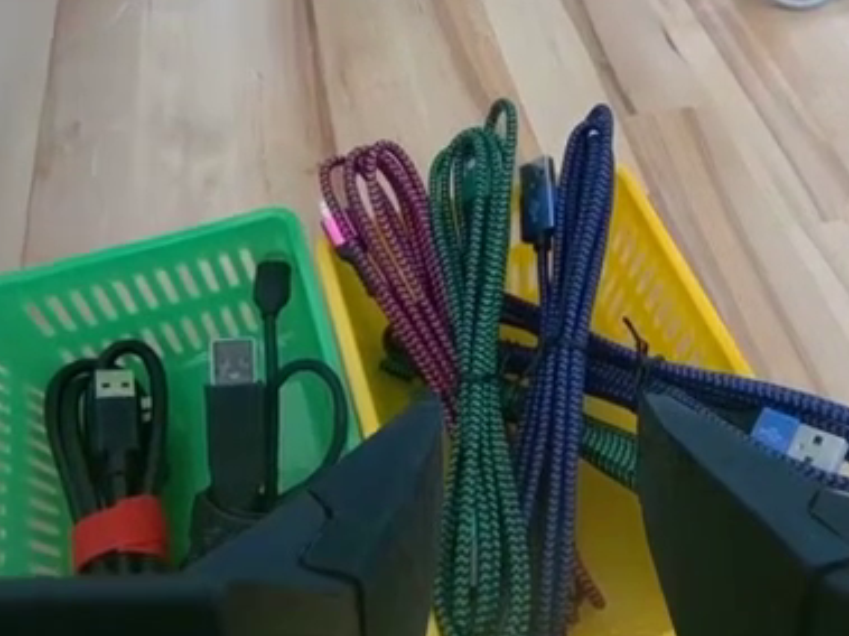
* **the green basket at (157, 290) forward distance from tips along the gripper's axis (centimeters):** 14
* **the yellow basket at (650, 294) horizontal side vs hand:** right
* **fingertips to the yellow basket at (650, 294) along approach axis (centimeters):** 14
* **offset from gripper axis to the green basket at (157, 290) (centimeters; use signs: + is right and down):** -12, 3
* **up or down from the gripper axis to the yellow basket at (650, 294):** down
